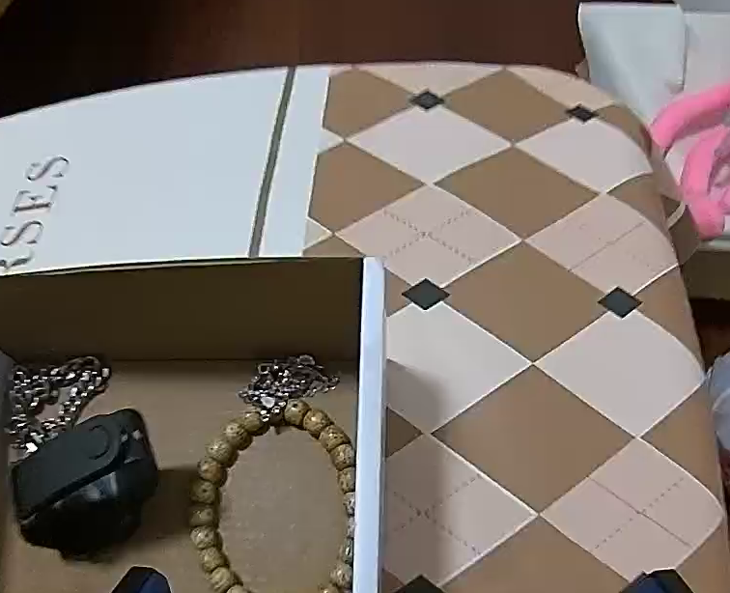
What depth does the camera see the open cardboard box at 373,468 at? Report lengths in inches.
5.6
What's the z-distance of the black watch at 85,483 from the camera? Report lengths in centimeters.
16.5
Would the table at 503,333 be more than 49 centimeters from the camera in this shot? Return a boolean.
False
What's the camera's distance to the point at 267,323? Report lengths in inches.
8.3
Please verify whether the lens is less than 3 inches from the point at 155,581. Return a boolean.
False
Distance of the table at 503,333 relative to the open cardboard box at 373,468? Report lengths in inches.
4.5
